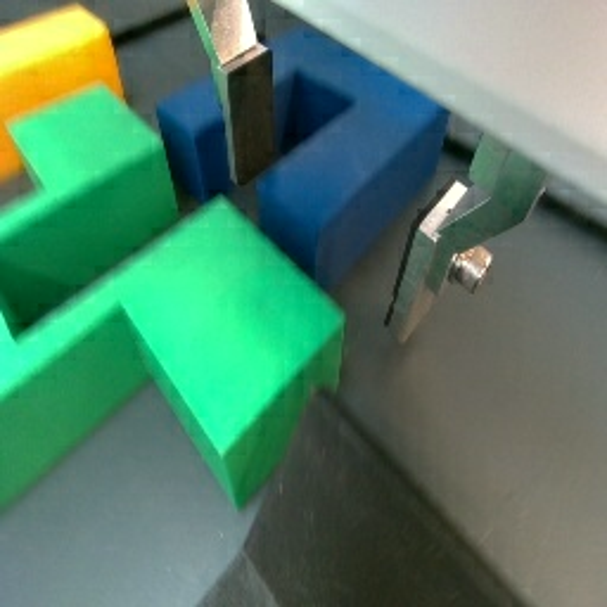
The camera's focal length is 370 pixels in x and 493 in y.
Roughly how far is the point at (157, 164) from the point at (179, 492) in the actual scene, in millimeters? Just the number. 102
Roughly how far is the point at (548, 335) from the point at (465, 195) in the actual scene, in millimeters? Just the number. 67
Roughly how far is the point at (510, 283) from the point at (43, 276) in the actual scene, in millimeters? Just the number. 189
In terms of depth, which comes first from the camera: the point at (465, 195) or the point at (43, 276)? point at (465, 195)
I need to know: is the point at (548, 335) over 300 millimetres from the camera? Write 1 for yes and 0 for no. 0
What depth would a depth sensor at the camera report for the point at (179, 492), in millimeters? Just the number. 113
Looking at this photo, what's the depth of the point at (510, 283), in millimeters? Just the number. 155
